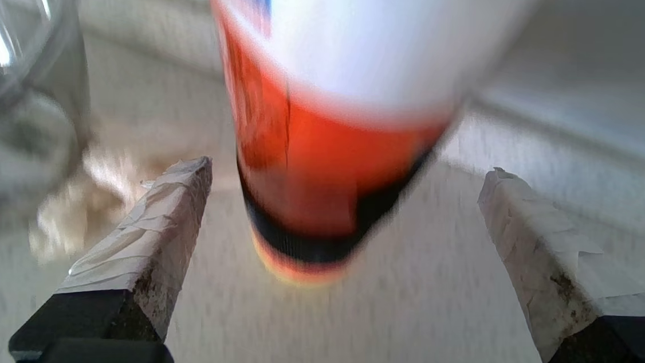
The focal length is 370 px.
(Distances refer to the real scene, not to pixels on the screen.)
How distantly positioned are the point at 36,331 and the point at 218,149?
0.482ft

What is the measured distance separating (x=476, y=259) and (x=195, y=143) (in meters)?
0.167

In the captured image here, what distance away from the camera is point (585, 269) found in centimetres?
8.2

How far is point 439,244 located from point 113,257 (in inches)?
6.75

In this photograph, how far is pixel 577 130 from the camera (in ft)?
0.707

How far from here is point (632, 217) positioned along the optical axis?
9.08 inches

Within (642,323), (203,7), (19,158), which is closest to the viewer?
(642,323)

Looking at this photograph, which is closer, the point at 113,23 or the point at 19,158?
the point at 19,158

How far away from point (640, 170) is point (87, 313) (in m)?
0.276

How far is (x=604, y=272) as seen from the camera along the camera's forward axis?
81 millimetres

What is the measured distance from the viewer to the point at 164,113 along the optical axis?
0.205 m

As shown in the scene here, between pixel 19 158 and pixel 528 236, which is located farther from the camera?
pixel 19 158

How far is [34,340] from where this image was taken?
0.203ft

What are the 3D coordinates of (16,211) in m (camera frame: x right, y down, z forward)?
(-0.156, 0.015, 0.184)

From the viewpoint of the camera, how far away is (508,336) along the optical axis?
0.627ft

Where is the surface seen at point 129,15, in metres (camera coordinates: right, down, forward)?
(-0.118, -0.102, 0.225)

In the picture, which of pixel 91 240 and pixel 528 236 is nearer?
pixel 528 236

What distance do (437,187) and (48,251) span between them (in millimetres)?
214

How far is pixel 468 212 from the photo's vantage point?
0.725 ft

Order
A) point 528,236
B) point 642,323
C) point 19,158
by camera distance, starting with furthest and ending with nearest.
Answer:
point 19,158, point 528,236, point 642,323

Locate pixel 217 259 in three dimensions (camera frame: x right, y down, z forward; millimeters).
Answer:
(-55, 40, 190)

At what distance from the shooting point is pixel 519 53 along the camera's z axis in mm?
194
